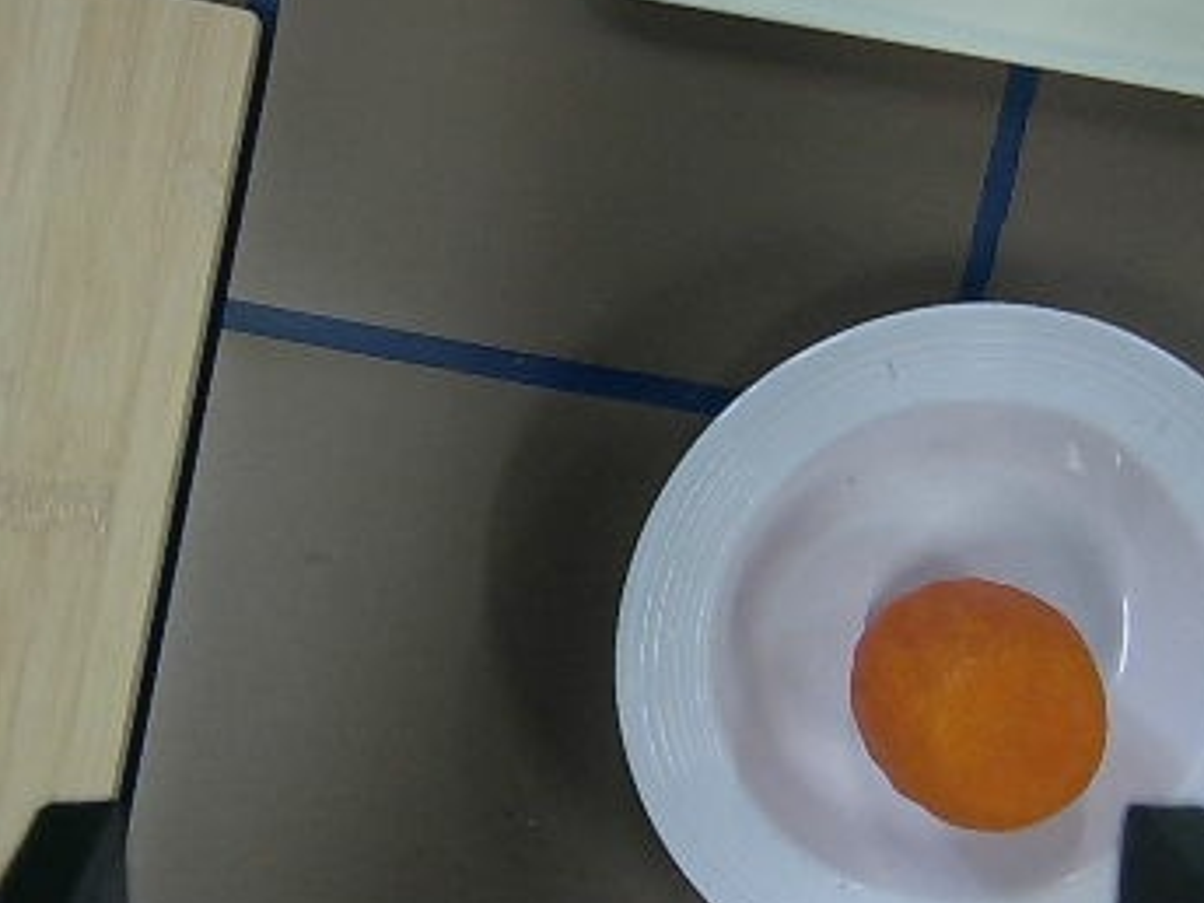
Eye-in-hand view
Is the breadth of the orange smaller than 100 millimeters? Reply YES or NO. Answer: YES
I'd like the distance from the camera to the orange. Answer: Approx. 461 millimeters
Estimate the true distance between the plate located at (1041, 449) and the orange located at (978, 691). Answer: Approx. 89 millimeters
